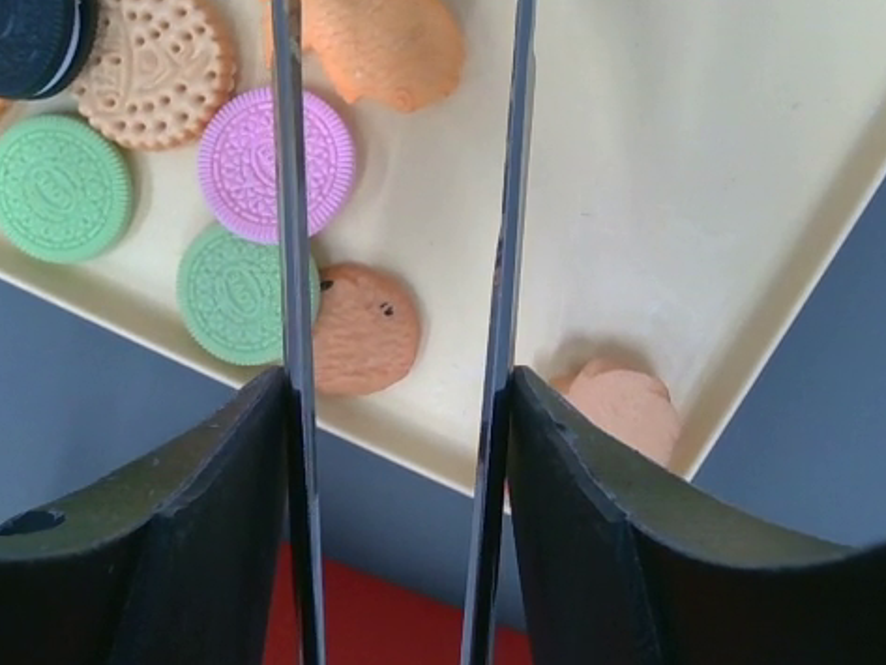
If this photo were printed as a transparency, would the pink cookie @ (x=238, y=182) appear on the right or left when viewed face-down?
Right.
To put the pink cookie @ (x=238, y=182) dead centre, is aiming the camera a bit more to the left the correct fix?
Yes.
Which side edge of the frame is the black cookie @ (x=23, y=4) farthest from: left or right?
Right.
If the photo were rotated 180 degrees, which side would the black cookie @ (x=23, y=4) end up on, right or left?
Right.
